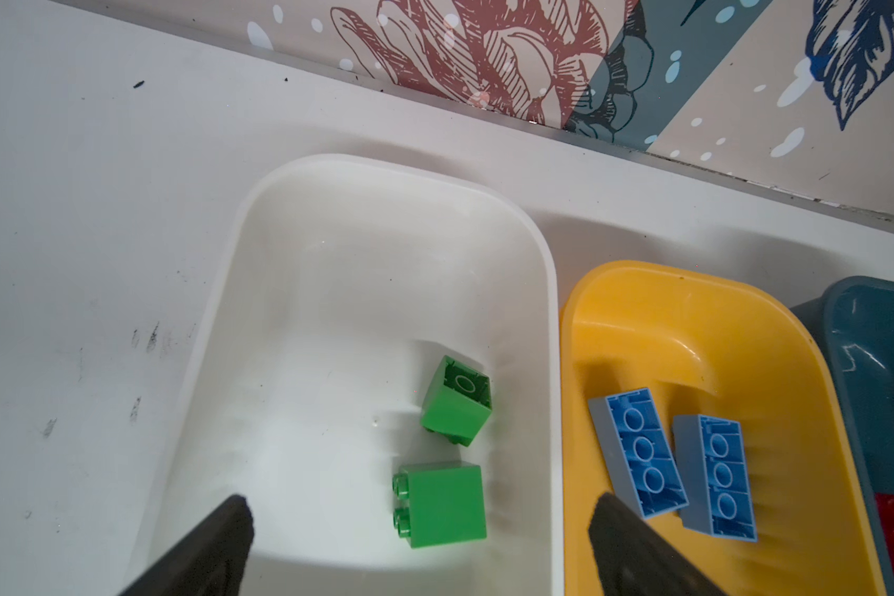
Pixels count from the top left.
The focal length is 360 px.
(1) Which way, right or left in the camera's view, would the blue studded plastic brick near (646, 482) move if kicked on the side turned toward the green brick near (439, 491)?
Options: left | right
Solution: right
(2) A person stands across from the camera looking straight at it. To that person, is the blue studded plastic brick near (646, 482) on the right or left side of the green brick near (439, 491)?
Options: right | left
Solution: left
